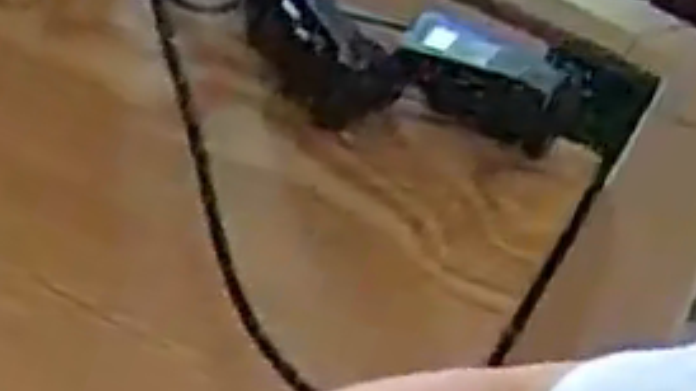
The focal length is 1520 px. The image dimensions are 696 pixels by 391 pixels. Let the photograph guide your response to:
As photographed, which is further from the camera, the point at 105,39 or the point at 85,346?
the point at 105,39

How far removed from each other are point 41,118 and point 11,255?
0.205ft

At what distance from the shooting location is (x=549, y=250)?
0.602 m

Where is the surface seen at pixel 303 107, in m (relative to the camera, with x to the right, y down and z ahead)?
(-0.018, -0.036, 0.624)

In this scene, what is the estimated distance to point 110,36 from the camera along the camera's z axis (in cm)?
63.9

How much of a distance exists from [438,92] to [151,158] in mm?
119

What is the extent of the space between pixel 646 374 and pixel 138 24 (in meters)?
0.299

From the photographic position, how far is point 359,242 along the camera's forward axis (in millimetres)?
601

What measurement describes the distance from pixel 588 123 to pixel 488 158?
52 millimetres

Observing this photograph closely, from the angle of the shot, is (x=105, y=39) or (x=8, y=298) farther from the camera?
(x=105, y=39)

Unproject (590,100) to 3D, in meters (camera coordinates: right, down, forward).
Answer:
(0.102, -0.040, 0.642)

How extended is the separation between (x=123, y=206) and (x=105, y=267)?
0.089 feet

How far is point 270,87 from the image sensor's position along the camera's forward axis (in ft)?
2.057

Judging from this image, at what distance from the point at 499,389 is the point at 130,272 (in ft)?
0.578

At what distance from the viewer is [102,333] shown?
0.579m

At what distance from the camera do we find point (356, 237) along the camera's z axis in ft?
1.975

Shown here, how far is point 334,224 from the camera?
0.605m

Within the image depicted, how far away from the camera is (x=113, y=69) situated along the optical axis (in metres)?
0.631

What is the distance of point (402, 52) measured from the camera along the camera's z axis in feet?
2.044

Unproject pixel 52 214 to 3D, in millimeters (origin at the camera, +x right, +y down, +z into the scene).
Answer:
(-115, 7, 592)
